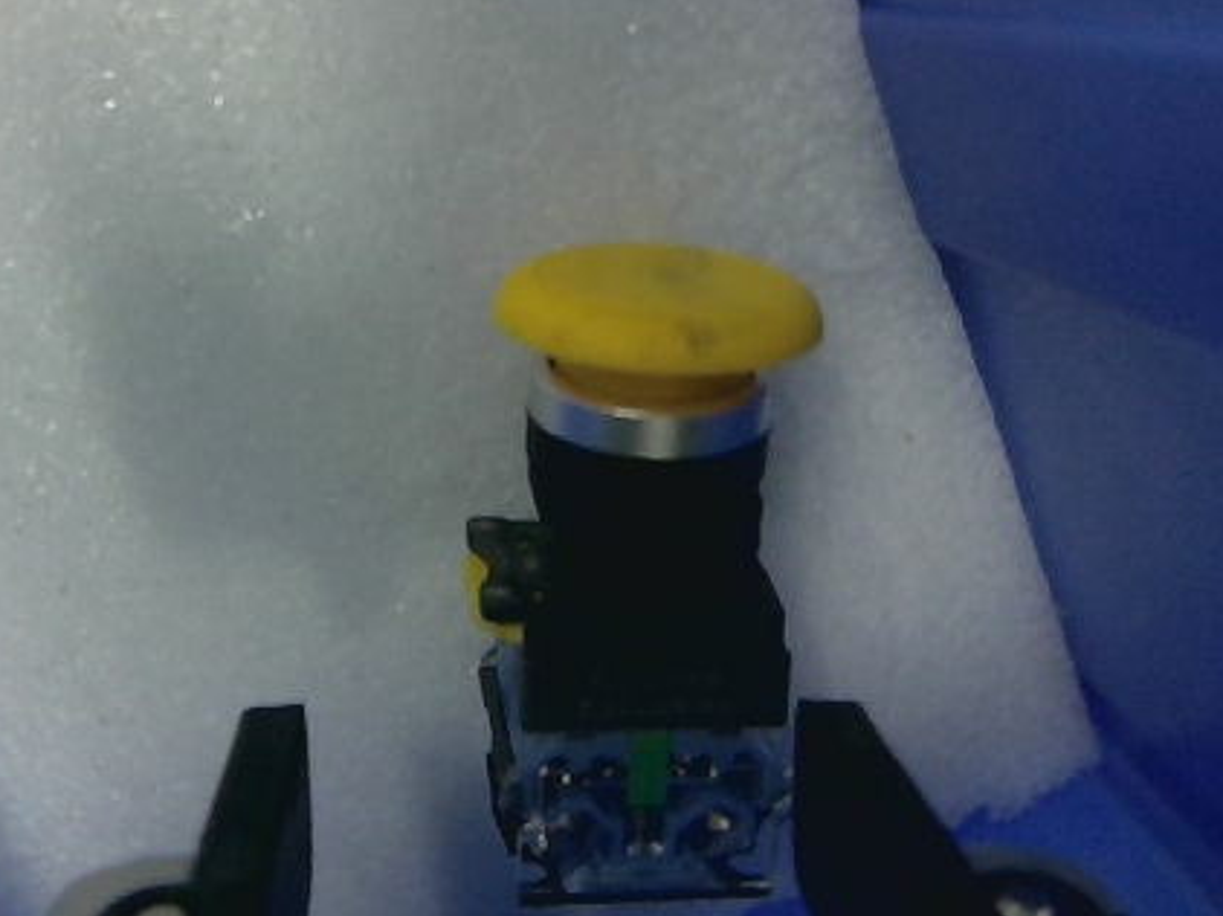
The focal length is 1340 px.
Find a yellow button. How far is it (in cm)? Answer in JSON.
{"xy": [630, 305], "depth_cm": 15.5}
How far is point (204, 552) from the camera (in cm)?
18.5
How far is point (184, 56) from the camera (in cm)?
17.2
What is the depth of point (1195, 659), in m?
0.158
